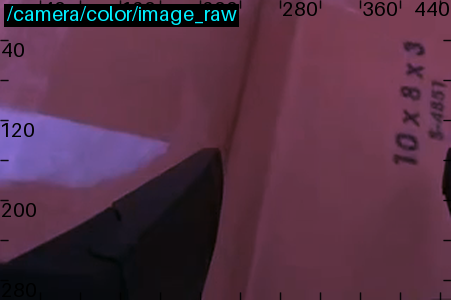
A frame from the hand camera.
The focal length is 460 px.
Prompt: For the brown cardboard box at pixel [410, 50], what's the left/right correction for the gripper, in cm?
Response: Right 2.4 cm

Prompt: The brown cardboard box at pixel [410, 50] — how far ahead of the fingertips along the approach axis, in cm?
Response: 3.4 cm

